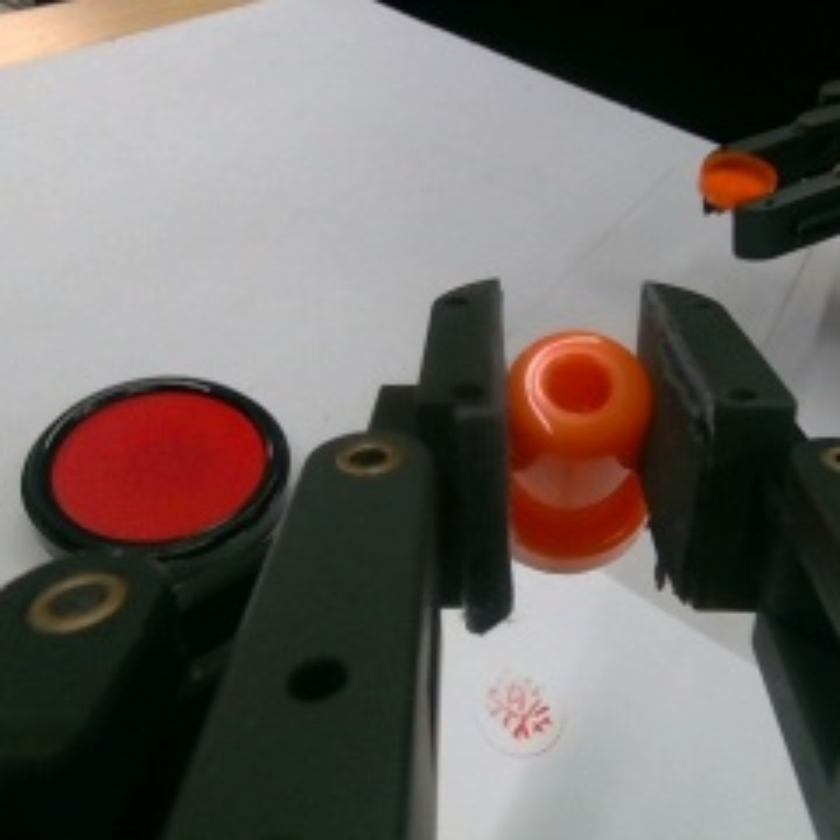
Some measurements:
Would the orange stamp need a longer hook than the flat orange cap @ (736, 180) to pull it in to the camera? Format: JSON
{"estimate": "no"}
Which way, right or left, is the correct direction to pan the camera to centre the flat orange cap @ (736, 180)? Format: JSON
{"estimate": "right"}
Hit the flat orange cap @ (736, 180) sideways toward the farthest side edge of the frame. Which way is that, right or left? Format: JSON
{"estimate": "left"}
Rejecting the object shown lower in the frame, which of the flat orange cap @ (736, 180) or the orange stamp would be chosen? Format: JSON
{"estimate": "the flat orange cap"}
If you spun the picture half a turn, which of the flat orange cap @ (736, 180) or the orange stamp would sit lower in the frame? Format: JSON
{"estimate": "the flat orange cap"}
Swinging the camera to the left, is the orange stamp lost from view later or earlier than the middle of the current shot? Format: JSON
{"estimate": "earlier"}
